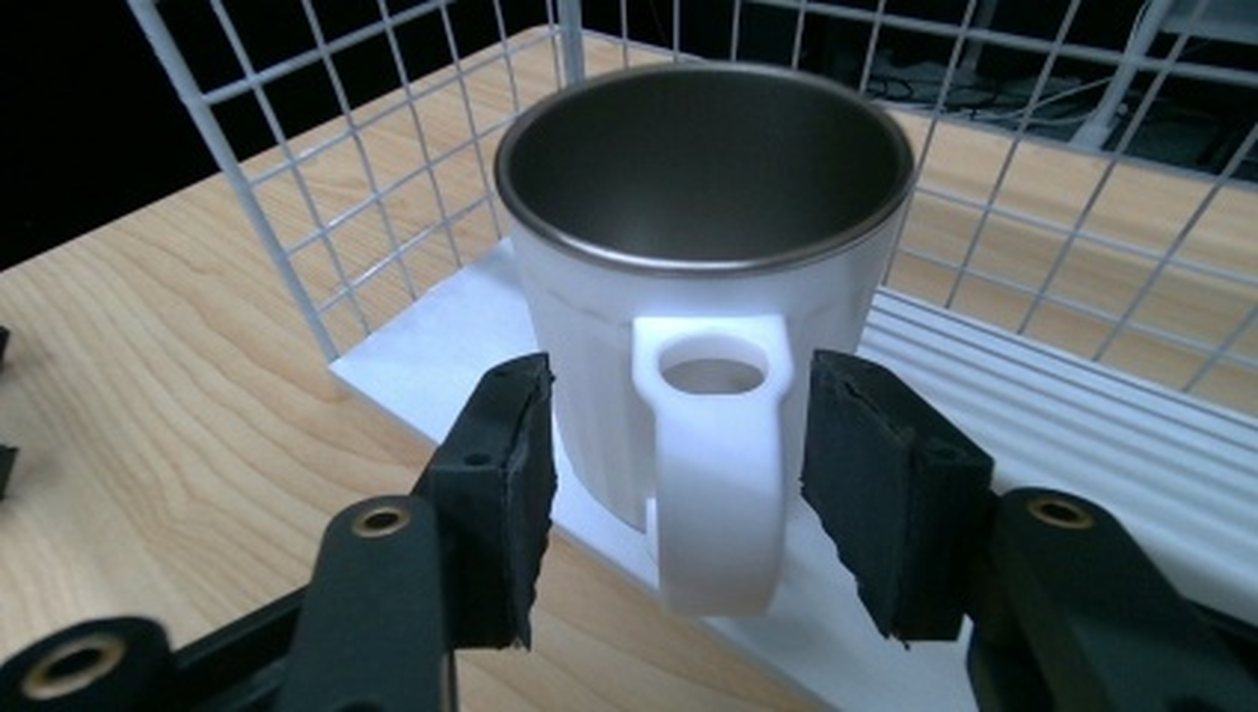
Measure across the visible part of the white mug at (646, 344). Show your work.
True size ≈ 12.1 cm
Endpoints: (595, 496), (740, 66)
Apparent size = sqrt((740 - 595)^2 + (496 - 66)^2) = 454 px
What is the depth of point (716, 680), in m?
0.17
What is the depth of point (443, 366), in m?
0.24
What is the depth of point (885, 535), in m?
0.08
